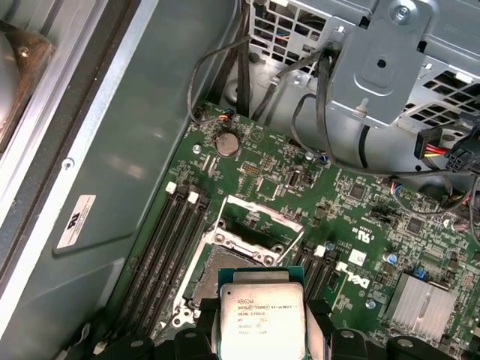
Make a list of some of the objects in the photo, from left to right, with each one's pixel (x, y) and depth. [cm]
- black memory slot: [165, 235]; 26.1 cm
- black memory slot: [173, 241]; 26.0 cm
- black memory slot: [174, 203]; 26.2 cm
- black memory slot: [175, 276]; 25.9 cm
- black cable: [242, 40]; 25.8 cm
- black cable: [243, 98]; 27.8 cm
- metal CPU socket: [259, 319]; 14.7 cm
- black cable: [313, 58]; 23.8 cm
- black cable: [323, 64]; 19.9 cm
- green motherboard: [353, 220]; 26.2 cm
- black cable: [365, 129]; 27.0 cm
- silver heatsink: [424, 310]; 24.6 cm
- black cable connector: [433, 136]; 22.3 cm
- black cable: [457, 204]; 25.1 cm
- black cable connector: [465, 154]; 17.8 cm

